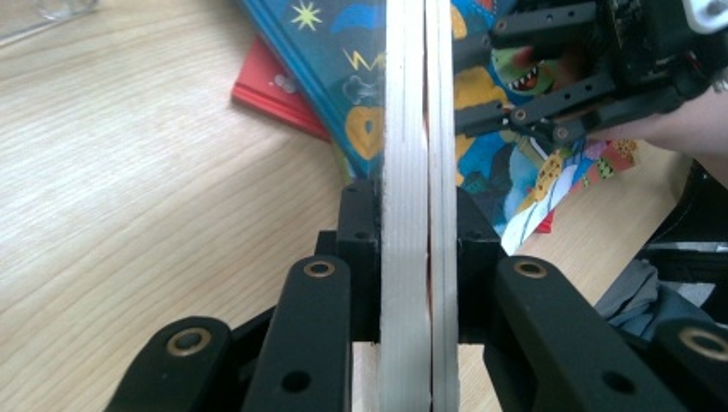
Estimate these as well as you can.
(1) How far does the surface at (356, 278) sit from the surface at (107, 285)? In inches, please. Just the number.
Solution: 6.4
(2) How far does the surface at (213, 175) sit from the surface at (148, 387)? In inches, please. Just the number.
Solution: 6.7
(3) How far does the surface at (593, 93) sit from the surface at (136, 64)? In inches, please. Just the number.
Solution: 9.3
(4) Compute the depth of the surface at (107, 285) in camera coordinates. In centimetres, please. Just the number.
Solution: 18.3
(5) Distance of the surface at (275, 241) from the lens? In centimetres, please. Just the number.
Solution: 21.6
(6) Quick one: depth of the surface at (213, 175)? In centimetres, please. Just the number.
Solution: 20.5
